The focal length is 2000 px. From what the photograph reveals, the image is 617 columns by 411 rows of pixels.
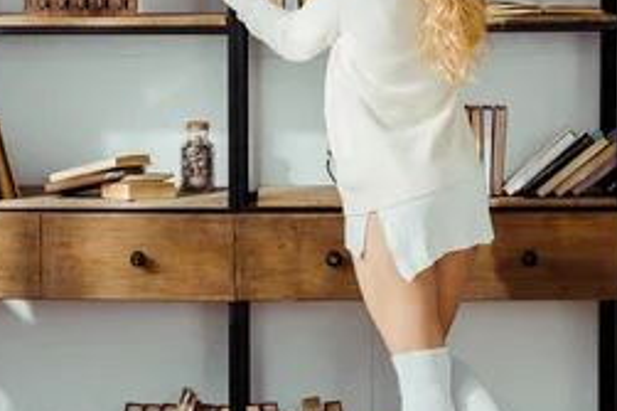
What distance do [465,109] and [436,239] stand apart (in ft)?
1.79

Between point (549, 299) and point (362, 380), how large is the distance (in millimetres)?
658

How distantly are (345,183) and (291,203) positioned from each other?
0.39 metres

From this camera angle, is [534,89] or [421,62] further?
[534,89]

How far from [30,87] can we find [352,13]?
1.17 metres

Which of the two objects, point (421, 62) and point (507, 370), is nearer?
point (421, 62)

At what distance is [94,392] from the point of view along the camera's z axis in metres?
5.37

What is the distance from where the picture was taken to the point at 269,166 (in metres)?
5.32

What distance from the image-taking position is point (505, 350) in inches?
212

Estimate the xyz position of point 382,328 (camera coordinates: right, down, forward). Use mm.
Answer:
(170, 284, 4646)

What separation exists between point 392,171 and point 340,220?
0.42 meters

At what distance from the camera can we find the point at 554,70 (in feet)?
17.4

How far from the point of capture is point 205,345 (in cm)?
535

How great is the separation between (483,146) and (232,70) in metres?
0.66

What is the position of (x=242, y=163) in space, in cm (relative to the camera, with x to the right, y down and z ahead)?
(-16, -10, 491)

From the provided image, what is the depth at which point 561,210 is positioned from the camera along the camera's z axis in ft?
16.3

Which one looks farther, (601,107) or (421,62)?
(601,107)

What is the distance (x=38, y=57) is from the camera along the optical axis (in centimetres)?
527

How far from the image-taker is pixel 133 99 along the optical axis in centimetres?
529

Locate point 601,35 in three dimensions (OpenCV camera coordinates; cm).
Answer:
(77, -45, 526)

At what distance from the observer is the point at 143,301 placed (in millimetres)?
5110
